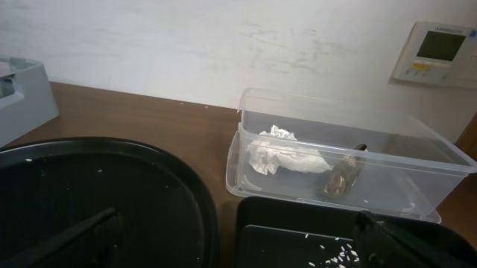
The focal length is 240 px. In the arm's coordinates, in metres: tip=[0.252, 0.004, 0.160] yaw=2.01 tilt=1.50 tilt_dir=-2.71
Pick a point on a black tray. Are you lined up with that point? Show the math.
Black tray: at (70, 178)
Going straight down, the gripper lands: below the image
Error right in the image ≈ -0.215 m
Error up in the image ≈ 0.197 m
Image right, in the arm's axes = (cos(yaw), sin(yaw)) = (cos(2.01), sin(2.01)) = (-0.425, 0.905)
Image up, in the arm's axes = (-sin(yaw), cos(yaw)) = (-0.905, -0.425)
Move = error right · image right + error up · image up = -0.215 · (-0.425, 0.905) + 0.197 · (-0.905, -0.425) = (-0.087, -0.278) m
Goal = tip + move = (0.252, 0.004) + (-0.087, -0.278) = (0.165, -0.274) m
Length of the move = √((-0.087)² + (-0.278)²) = 0.291 m
Lined up (within 0.02 m)? 0.291 ≥ 0.02, so no
